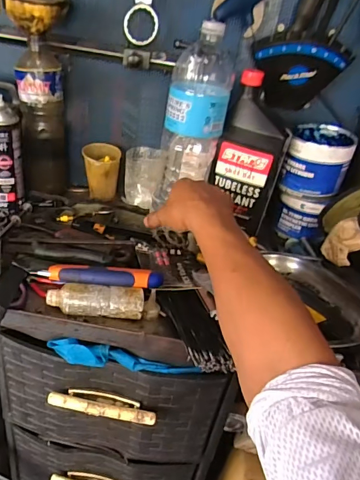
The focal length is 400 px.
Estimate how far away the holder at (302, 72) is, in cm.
62.8
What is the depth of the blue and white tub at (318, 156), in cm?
65.7
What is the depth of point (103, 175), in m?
0.719
